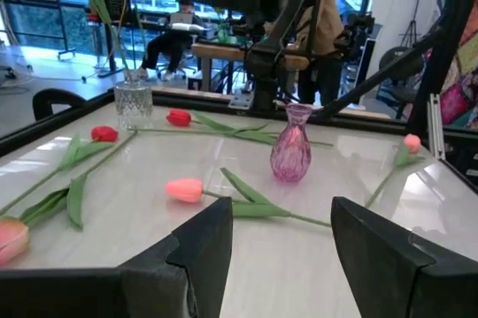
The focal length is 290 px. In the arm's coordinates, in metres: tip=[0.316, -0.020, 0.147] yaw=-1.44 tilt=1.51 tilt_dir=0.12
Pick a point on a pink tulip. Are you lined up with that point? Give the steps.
Pink tulip: at (0, 243)
Spot straight below the gripper: below the image
Error right in the image ≈ -0.212 m
Error up in the image ≈ 0.097 m
Image right, in the arm's axes = (cos(yaw), sin(yaw)) = (cos(-1.44), sin(-1.44)) = (0.130, -0.991)
Image up, in the arm's axes = (-sin(yaw), cos(yaw)) = (0.991, 0.130)
Move = error right × image right + error up × image up = -0.212 × (0.130, -0.991) + 0.097 × (0.991, 0.130) = (0.069, 0.223) m
New position = tip + move = (0.316, -0.020) + (0.069, 0.223) = (0.385, 0.203) m
Length of the move = √(0.069² + 0.223²) = 0.233 m
Lined up (within 0.02 m)? 0.233 ≥ 0.02, so no
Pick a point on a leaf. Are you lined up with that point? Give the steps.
Leaf: at (254, 197)
Spot straight below the gripper: below the image
Error right in the image ≈ 0.002 m
Error up in the image ≈ 0.208 m
Image right, in the arm's axes = (cos(yaw), sin(yaw)) = (cos(-1.44), sin(-1.44)) = (0.130, -0.991)
Image up, in the arm's axes = (-sin(yaw), cos(yaw)) = (0.991, 0.130)
Move = error right × image right + error up × image up = 0.002 × (0.130, -0.991) + 0.208 × (0.991, 0.130) = (0.206, 0.025) m
New position = tip + move = (0.316, -0.020) + (0.206, 0.025) = (0.522, 0.005) m
Length of the move = √(0.206² + 0.025²) = 0.208 m
Lined up (within 0.02 m)? 0.208 ≥ 0.02, so no
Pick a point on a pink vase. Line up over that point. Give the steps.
Pink vase: at (291, 157)
Spot straight below the gripper: below the image
Error right in the image ≈ 0.051 m
Error up in the image ≈ 0.280 m
Image right, in the arm's axes = (cos(yaw), sin(yaw)) = (cos(-1.44), sin(-1.44)) = (0.130, -0.991)
Image up, in the arm's axes = (-sin(yaw), cos(yaw)) = (0.991, 0.130)
Move = error right × image right + error up × image up = 0.051 × (0.130, -0.991) + 0.280 × (0.991, 0.130) = (0.284, -0.014) m
New position = tip + move = (0.316, -0.020) + (0.284, -0.014) = (0.600, -0.034) m
Length of the move = √(0.284² + (-0.014)²) = 0.284 m
Lined up before moving (within 0.02 m)? 0.284 ≥ 0.02, so no
